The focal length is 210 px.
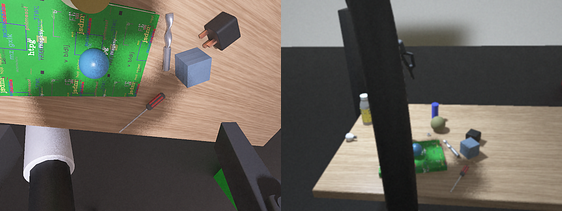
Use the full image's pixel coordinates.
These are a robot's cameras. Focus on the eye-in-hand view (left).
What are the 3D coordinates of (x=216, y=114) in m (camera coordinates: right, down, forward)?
(0.188, 0.022, 0.518)

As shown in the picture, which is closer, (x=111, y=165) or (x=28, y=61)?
(x=28, y=61)

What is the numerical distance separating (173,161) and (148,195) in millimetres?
573

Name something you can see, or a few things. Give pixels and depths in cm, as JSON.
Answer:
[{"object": "book", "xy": [58, 44], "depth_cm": 26.9}, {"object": "cube", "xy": [193, 67], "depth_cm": 33.6}, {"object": "ball", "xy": [93, 63], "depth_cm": 26.1}, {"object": "screwdriver", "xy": [149, 106], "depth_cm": 40.0}, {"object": "plug", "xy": [221, 31], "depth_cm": 32.3}]

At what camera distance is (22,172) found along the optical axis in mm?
1435

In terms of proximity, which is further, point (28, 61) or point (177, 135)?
point (177, 135)

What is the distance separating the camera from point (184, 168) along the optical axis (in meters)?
2.245

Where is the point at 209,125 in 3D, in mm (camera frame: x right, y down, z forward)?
(175, 50, 535)

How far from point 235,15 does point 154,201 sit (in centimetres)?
248.5

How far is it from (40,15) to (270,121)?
672 millimetres

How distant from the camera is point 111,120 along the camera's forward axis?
403 millimetres

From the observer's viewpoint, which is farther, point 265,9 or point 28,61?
point 265,9

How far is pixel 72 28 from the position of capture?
0.263m

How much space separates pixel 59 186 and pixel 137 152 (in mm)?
1456

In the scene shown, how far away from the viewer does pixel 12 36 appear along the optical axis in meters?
0.245

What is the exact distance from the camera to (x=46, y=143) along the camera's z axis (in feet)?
1.299

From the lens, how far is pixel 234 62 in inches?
16.88

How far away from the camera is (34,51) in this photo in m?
0.263
